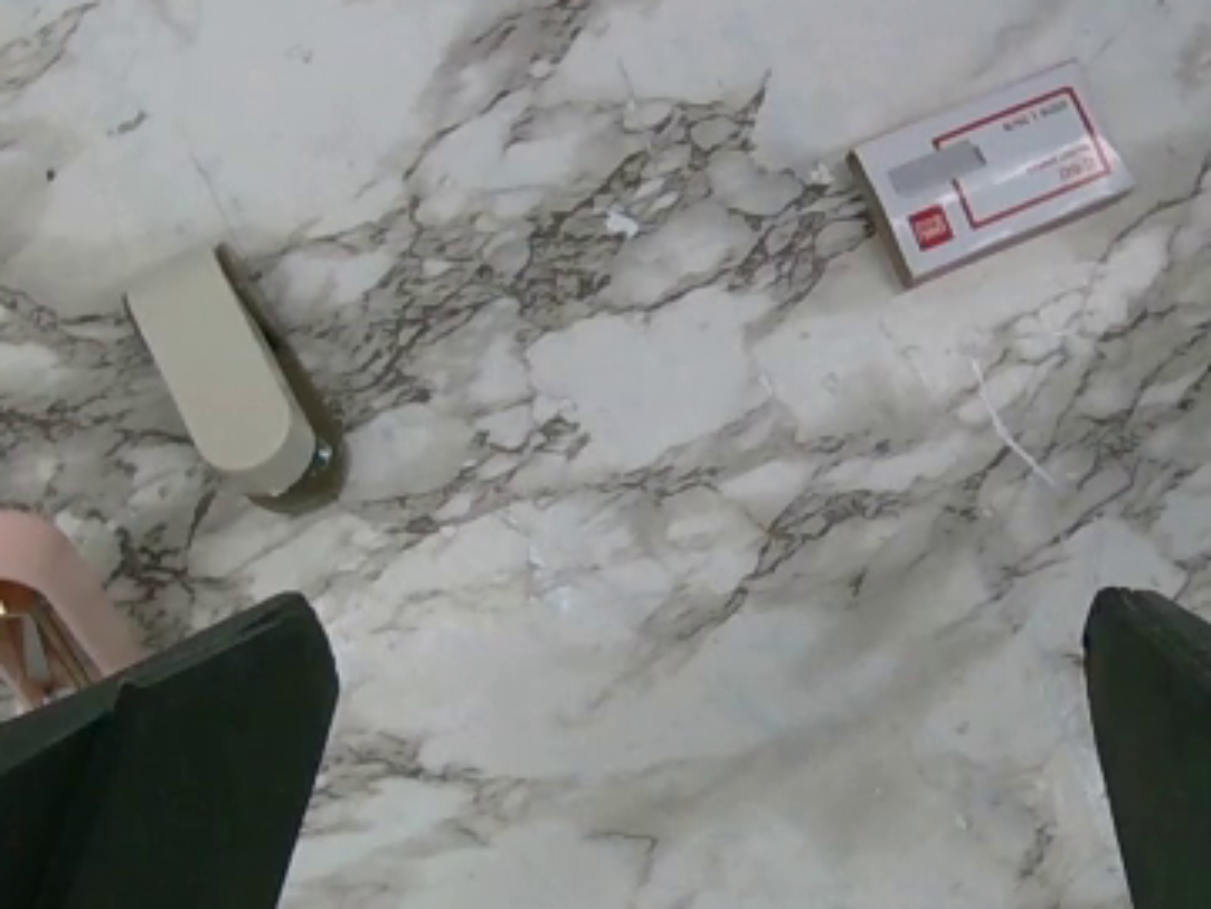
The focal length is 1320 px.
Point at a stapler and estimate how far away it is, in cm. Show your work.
Pixel: (229, 370)
Edge pixels: (179, 415), (279, 353)
Apparent span = sqrt((279 - 179)^2 + (415 - 353)^2) = 118 px
Actual span: about 2.5 cm
Depth = focal length * actual span / apparent span = 1320 * 2.5 / 118 = 28.0 cm
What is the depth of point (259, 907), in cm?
12.7
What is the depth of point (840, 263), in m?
0.352
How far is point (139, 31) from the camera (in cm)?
33.7
